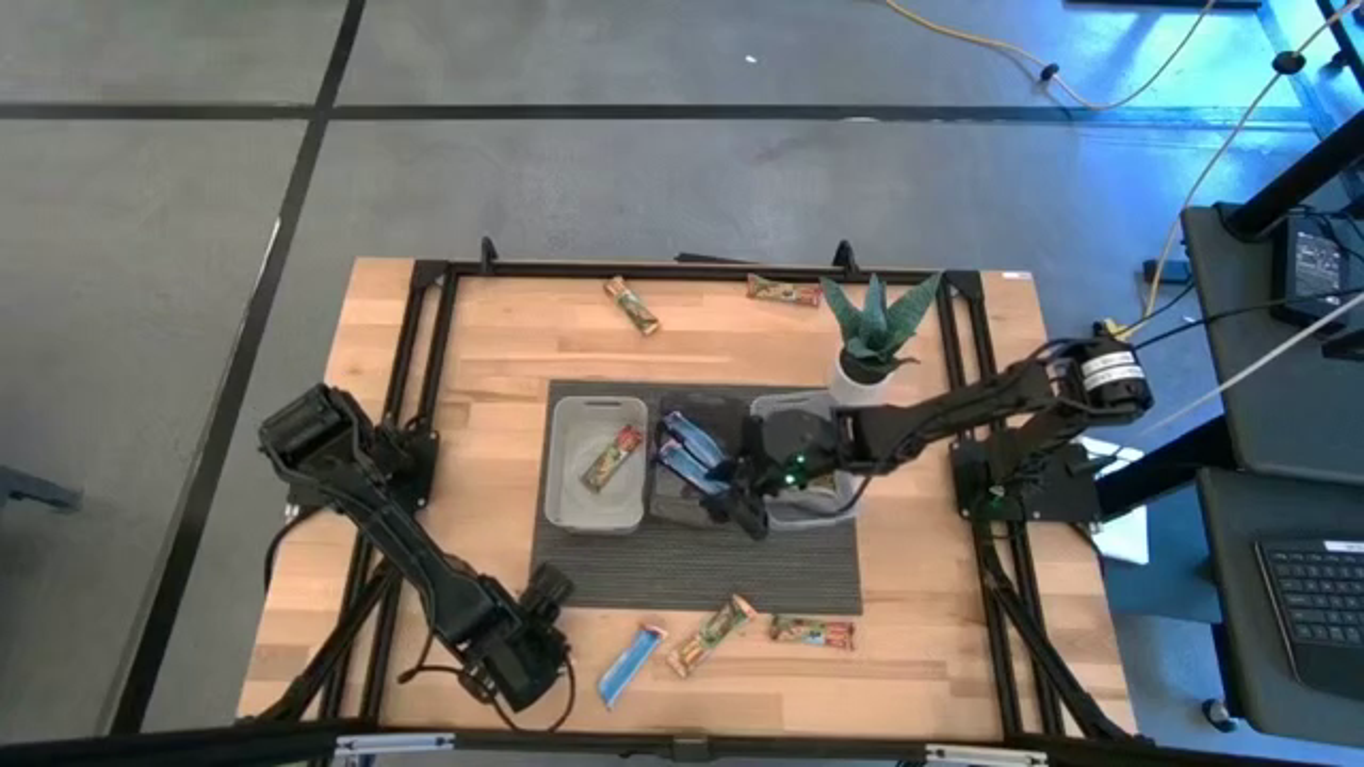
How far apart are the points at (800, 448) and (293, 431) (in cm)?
52.4
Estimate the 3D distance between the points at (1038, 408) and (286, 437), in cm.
74.7
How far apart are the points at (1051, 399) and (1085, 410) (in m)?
0.033
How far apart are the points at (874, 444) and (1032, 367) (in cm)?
18.9
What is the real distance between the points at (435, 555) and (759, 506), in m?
0.381
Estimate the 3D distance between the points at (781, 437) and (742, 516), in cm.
11.3
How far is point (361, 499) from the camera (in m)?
0.648
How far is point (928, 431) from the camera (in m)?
0.758
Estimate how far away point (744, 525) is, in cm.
83.1
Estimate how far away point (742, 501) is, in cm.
83.6
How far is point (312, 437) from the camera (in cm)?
66.3
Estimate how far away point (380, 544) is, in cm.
66.7
